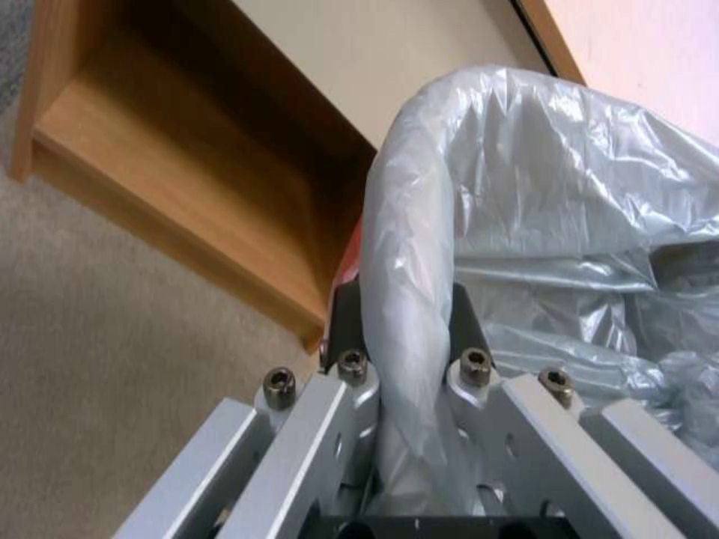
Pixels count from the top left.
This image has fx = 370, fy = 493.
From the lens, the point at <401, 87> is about 31.8 cm away.
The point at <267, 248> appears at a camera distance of 49.9 cm.
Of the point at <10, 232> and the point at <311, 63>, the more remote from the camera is the point at <10, 232>.
